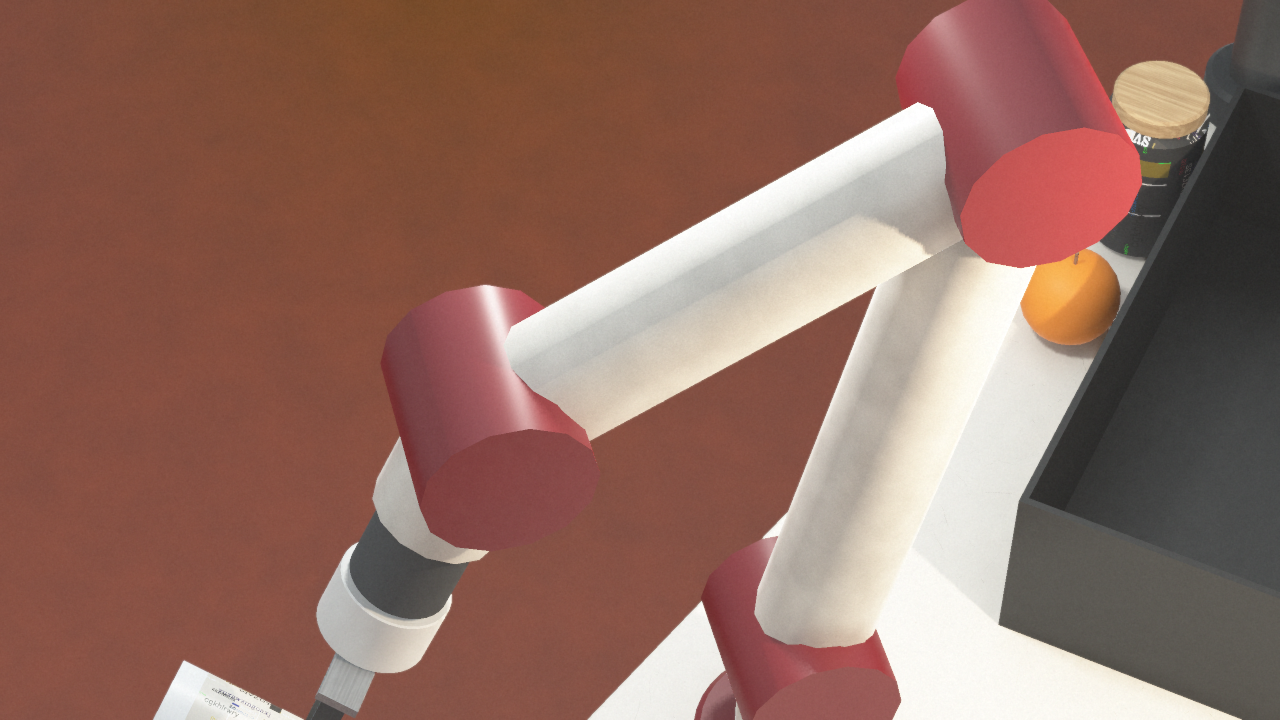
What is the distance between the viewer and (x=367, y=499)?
9.001 feet

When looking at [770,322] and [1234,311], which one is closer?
[770,322]

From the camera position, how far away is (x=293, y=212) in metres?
2.992

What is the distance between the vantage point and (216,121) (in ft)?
10.104

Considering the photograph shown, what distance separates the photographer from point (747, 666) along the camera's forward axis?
1.619m

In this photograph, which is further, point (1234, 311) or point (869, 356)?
point (1234, 311)

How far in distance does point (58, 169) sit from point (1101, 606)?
1.585 meters

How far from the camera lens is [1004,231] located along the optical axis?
1365mm

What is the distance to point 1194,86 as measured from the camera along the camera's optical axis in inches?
76.50

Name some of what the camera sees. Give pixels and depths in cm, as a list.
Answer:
- jar (1162, 143): 193.2 cm

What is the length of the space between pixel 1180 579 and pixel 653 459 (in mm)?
1120

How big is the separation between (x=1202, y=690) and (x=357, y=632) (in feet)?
1.788

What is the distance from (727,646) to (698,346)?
29.7 cm

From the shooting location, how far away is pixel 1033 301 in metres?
1.931

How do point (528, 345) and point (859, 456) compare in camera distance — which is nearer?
point (528, 345)

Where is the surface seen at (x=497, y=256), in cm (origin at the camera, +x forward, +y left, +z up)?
(295.3, 14.2, 10.3)

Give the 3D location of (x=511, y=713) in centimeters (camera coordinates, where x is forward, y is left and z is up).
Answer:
(258.4, 11.2, -30.9)

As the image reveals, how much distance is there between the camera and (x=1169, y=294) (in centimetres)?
196.3
